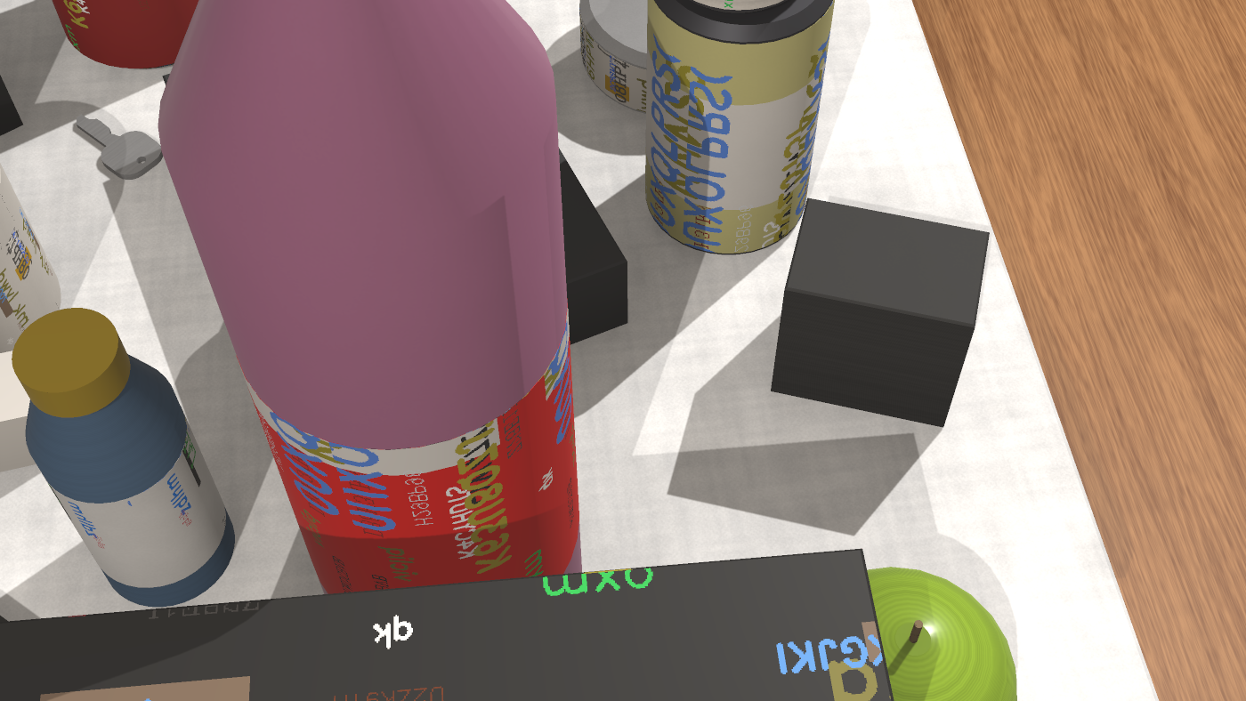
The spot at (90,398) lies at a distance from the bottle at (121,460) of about 0.026 m.
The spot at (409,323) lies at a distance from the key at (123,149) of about 0.355 m.
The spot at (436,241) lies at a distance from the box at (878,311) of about 0.236 m.
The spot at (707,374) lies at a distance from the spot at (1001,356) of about 0.113 m.
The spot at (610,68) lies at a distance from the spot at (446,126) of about 0.341 m.
